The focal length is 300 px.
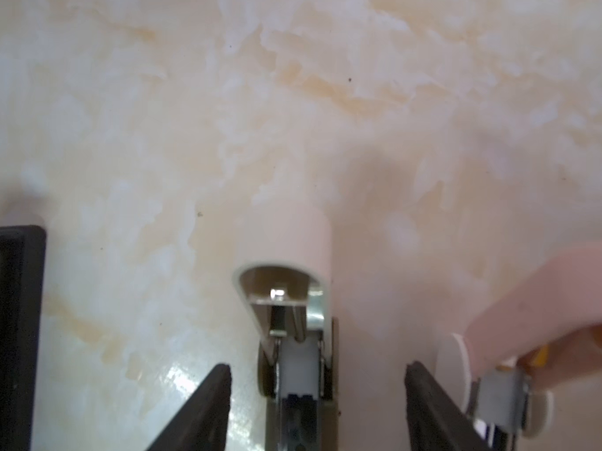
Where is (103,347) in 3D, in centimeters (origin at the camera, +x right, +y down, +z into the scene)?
(-8.5, 4.9, 13.4)

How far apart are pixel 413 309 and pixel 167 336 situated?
104 millimetres

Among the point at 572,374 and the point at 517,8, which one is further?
the point at 517,8

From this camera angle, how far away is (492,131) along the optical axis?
0.408 ft

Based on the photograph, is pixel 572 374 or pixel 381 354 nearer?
pixel 572 374

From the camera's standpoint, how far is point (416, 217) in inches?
4.89

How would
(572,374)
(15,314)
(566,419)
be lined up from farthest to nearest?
(15,314) > (566,419) > (572,374)

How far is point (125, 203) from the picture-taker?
5.53 inches

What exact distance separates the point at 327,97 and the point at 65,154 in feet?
0.420

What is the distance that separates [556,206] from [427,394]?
0.317 feet

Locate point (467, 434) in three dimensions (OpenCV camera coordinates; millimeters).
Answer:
(37, 43, 65)

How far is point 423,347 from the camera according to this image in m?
0.119

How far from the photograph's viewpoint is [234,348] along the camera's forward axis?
127mm

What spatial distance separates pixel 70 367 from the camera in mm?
135

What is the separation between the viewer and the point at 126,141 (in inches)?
5.67

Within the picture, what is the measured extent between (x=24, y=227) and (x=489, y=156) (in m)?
0.207

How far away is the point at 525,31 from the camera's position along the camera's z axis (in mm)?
127

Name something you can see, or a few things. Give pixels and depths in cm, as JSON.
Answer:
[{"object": "opened pink stapler", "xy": [283, 243], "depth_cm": 6.1}]
